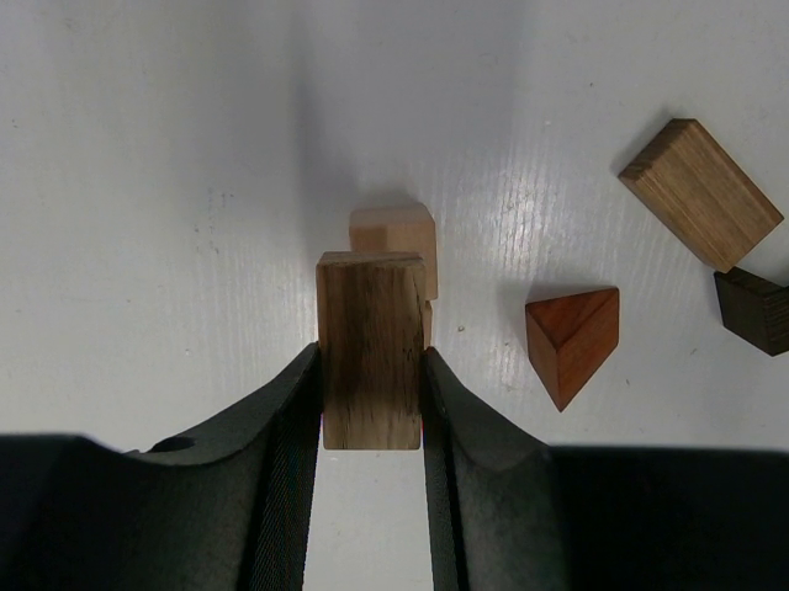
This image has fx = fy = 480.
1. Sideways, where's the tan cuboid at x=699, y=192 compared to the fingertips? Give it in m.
I need to move sideways to line up with the tan cuboid at x=699, y=192, and the move is 0.121 metres right.
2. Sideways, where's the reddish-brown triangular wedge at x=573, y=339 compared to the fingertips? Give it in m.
I need to move sideways to line up with the reddish-brown triangular wedge at x=573, y=339, and the move is 0.074 metres right.
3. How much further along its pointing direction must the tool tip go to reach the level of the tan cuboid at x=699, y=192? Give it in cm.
Along where the gripper points, the separation between its tips and the tan cuboid at x=699, y=192 is 6.6 centimetres.
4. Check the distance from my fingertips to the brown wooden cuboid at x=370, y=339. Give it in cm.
The separation between the fingertips and the brown wooden cuboid at x=370, y=339 measures 1.9 centimetres.
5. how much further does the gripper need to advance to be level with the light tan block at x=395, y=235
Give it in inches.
The approach depth from the fingertips to the light tan block at x=395, y=235 is about 1.5 inches.
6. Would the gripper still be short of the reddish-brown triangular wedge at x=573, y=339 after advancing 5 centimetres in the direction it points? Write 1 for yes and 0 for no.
0
